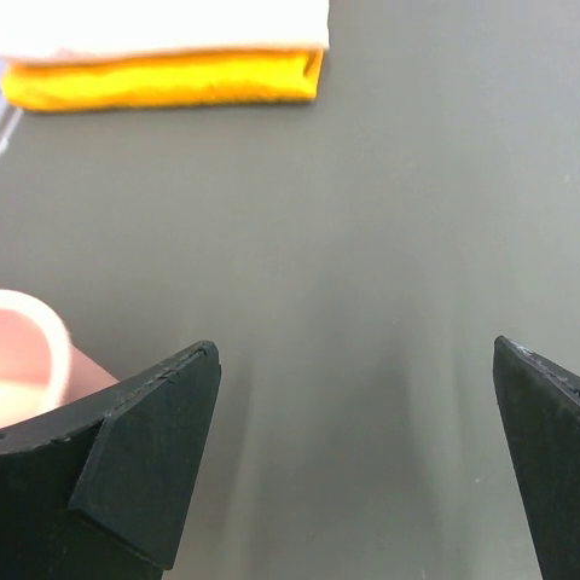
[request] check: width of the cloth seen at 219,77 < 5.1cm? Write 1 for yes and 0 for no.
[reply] 1
